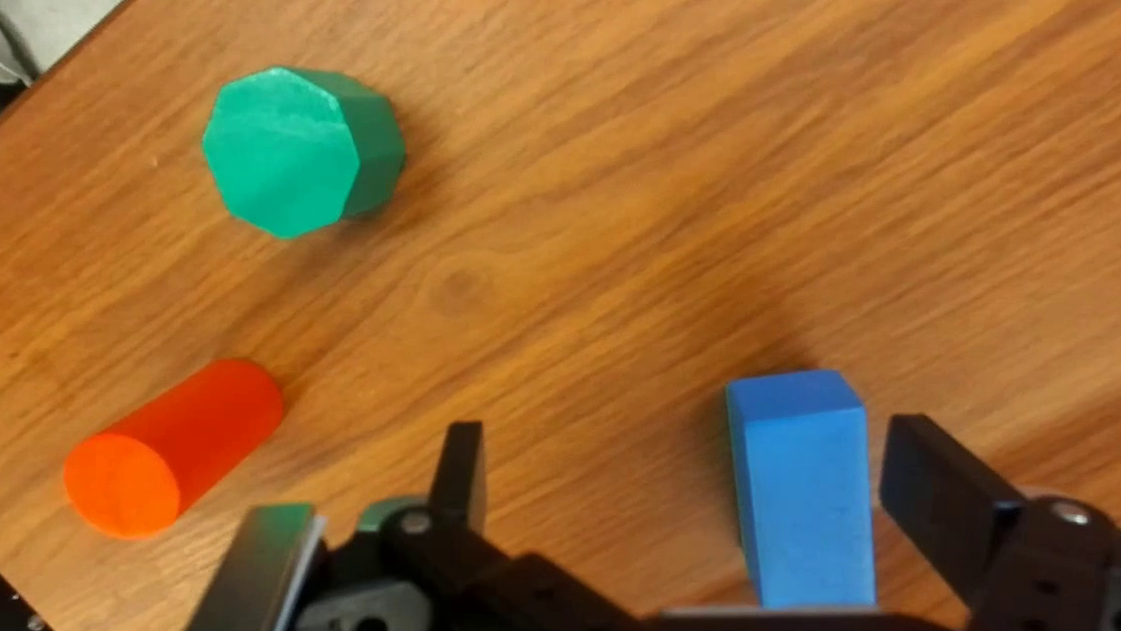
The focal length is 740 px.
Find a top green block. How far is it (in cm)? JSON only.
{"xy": [305, 147], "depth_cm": 17.4}
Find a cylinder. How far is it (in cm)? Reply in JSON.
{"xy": [144, 469], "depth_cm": 18.5}
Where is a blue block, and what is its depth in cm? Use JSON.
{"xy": [797, 414], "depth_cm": 18.1}
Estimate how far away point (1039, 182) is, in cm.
19.8
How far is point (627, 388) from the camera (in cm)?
22.8
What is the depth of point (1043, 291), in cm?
20.6
